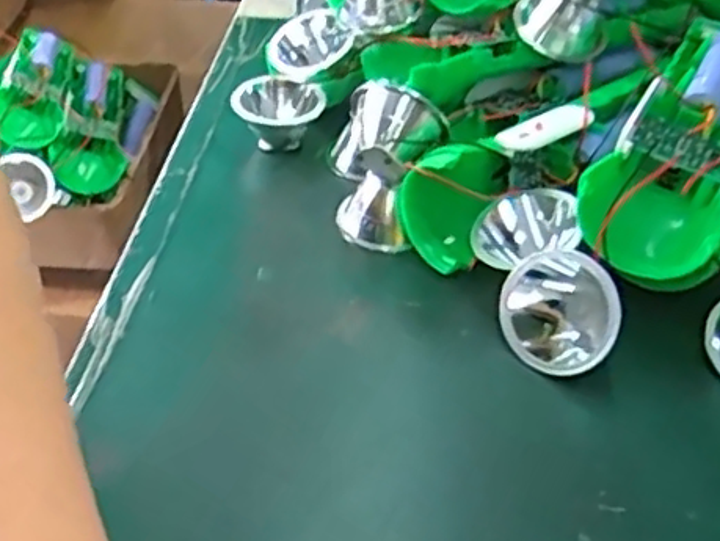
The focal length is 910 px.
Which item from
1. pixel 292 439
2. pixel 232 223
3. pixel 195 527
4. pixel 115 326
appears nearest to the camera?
pixel 195 527

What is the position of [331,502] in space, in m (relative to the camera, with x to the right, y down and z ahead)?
(-0.009, 0.072, 0.292)

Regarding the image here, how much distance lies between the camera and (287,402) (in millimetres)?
325

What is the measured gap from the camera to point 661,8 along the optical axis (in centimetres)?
45.2

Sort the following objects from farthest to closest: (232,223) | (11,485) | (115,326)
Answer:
(232,223), (115,326), (11,485)

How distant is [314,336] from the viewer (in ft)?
1.15

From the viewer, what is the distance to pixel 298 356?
34.0 centimetres

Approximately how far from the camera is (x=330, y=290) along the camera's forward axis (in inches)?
14.64

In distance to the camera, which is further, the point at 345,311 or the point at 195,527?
the point at 345,311

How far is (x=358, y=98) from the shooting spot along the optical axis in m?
0.39

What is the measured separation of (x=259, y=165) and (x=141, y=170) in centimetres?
23.1

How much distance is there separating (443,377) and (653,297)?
0.09 meters

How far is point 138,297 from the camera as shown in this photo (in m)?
0.36

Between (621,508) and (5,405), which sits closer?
(5,405)

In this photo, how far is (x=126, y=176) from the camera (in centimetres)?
63.7

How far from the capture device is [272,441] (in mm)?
310

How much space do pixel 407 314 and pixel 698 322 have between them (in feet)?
0.36

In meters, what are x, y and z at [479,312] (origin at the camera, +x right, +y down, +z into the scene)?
(0.046, 0.016, 0.358)

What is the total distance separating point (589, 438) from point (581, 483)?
0.072 feet

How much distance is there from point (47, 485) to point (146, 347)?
143 mm

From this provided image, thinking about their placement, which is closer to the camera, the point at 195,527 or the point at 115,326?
the point at 195,527

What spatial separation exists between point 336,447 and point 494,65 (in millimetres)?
196

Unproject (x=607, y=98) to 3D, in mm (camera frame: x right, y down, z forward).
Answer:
(109, -76, 403)
